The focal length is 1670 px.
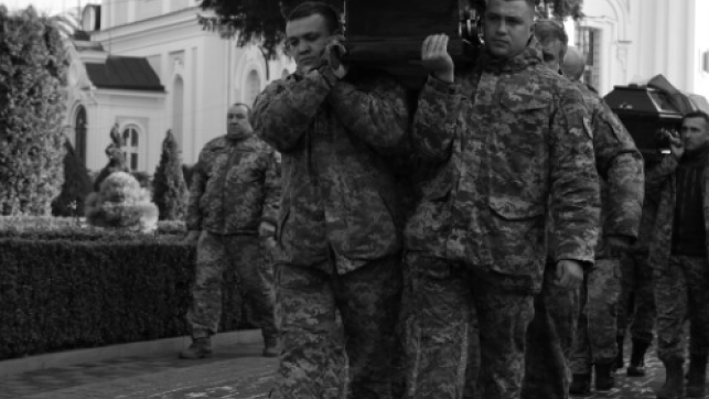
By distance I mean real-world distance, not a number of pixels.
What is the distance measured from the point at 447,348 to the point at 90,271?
23.9ft

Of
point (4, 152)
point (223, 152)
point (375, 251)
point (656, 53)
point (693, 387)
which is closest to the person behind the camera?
point (375, 251)

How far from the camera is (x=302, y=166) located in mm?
7171

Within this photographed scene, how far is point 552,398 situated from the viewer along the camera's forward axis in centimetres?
786

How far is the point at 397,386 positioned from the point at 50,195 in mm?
18704

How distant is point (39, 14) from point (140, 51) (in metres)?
33.6

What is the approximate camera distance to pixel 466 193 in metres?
7.03

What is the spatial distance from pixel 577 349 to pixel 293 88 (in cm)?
519

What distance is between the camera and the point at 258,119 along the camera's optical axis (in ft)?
23.6

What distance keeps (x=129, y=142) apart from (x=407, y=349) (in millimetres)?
48947

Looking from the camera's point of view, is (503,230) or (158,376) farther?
(158,376)

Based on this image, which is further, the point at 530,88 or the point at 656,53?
the point at 656,53

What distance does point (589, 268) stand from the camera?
7.23 m

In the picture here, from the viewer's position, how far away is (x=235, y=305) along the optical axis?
53.0ft

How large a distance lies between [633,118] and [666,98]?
929mm

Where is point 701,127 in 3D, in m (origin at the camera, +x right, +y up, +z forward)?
(2.41, 0.50, 11.55)

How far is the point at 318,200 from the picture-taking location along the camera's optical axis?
712 cm

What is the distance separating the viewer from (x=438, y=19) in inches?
273

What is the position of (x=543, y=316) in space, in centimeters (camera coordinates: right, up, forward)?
(88, -55, 779)

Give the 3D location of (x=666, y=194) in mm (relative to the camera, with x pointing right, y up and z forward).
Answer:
(2161, 34, 11528)

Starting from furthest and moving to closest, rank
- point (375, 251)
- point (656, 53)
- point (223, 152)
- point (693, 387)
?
point (656, 53)
point (223, 152)
point (693, 387)
point (375, 251)

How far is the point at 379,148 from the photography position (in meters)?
6.98

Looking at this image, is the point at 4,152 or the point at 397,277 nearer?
the point at 397,277
